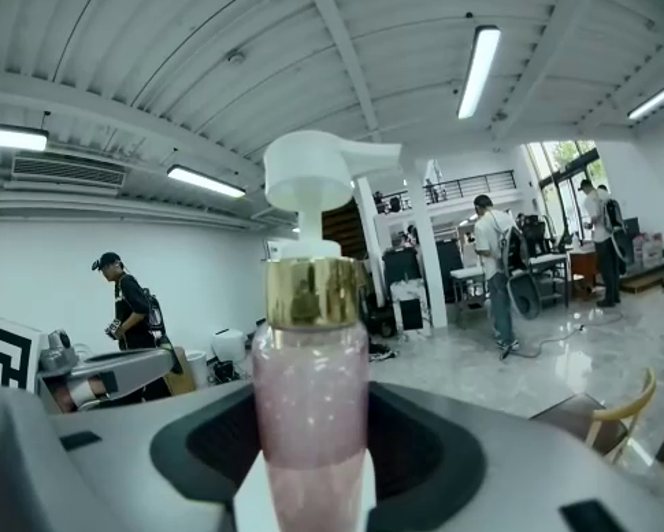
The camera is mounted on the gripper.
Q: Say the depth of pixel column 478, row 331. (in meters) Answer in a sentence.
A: It's roughly 2.49 m from the lens.
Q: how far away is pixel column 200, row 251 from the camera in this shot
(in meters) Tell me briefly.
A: Roughly 3.34 m.
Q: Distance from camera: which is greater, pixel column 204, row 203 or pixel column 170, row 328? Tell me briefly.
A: Looks like pixel column 204, row 203.
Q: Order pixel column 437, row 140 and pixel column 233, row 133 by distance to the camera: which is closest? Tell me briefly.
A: Pixel column 233, row 133.
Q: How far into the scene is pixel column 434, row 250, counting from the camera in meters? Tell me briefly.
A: Approximately 3.00 m.
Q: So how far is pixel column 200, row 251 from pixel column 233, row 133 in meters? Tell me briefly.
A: ~2.23 m
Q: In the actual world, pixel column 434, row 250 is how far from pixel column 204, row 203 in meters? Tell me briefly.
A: About 3.99 m, straight-line.
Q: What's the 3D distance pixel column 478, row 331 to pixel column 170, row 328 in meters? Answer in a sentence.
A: The distance is about 4.49 m.
